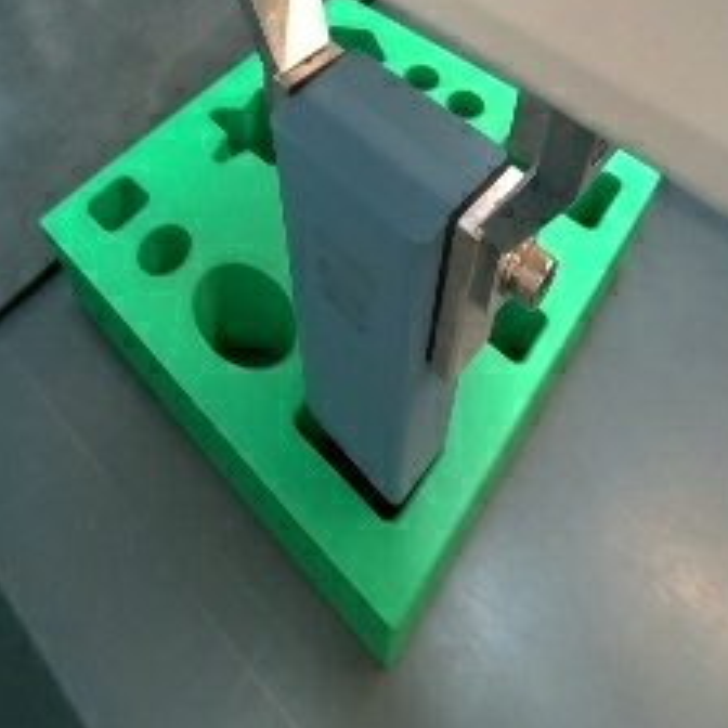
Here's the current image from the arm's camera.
Query: I'd like the distance from the camera to pixel 505,287. Roughly is fine.
Result: It's roughly 11 centimetres from the lens.
Query: Need depth of pixel 27,593 from the camera. Roughly is fine.
Result: Estimated at 22 centimetres.
Query: Camera distance of pixel 589,677? Roughly is fine.
Result: 21 centimetres or so.
Query: Checking: how far is pixel 69,703 from my camera right now? Roughly is fine.
Result: Somewhere near 20 centimetres.
Query: How much further away from here is pixel 212,66 than pixel 684,47? Roughly is fine.
Result: Estimated 30 centimetres.
